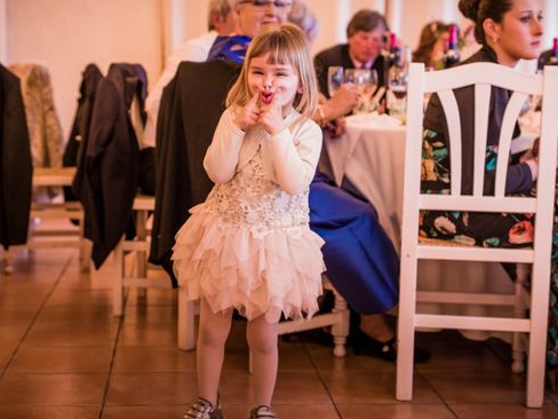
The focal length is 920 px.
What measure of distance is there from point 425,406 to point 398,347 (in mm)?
176

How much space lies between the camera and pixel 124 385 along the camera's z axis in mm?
2624

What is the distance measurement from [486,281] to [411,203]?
74 centimetres

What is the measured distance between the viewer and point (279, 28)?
209cm

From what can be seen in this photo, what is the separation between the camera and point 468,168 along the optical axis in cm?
261

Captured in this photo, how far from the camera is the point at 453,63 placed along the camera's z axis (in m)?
3.45

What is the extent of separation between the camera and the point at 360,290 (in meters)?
2.81

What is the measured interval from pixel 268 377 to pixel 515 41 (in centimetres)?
125

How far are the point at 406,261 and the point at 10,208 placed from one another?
1.74 metres

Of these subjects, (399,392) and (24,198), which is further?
(24,198)

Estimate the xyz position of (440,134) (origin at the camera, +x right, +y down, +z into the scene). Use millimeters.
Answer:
(466, -216, 2645)

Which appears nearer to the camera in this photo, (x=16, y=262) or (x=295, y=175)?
(x=295, y=175)

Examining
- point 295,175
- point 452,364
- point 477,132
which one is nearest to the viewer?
point 295,175

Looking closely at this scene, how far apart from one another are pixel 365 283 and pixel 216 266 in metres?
0.82

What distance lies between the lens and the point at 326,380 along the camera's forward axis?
2.72m

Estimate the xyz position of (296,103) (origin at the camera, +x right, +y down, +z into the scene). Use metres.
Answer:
(0.04, -0.26, 2.22)

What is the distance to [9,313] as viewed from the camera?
346 cm

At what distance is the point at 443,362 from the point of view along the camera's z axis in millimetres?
2941

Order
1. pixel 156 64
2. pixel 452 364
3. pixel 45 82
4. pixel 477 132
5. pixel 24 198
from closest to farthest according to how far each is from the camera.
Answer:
pixel 477 132, pixel 452 364, pixel 24 198, pixel 45 82, pixel 156 64

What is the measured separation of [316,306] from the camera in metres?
2.17

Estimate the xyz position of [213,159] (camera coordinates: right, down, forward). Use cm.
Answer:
(-15, -11, 209)

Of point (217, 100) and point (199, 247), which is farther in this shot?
point (217, 100)

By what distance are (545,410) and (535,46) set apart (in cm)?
105
